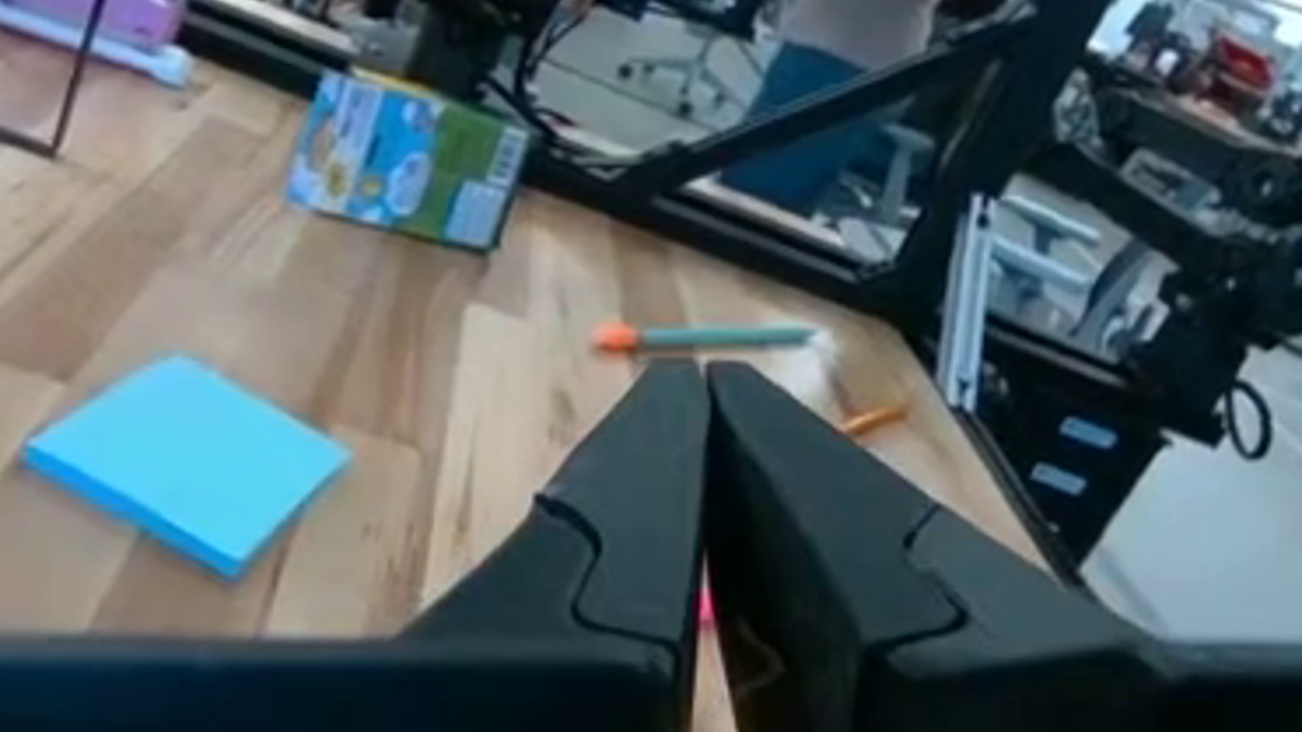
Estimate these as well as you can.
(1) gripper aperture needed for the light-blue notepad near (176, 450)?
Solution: roughly 7.7 cm
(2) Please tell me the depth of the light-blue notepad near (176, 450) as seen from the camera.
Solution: roughly 37.3 cm
